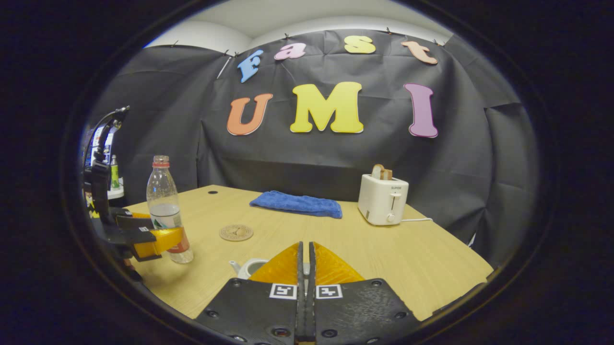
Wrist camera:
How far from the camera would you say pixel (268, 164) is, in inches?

30.9 inches.

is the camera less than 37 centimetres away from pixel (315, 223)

Nope.

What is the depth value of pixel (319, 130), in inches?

27.7 inches.

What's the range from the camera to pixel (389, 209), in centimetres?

42.4 centimetres.

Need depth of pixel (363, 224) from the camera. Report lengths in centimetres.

47.0 centimetres.

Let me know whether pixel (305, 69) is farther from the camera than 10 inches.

Yep.

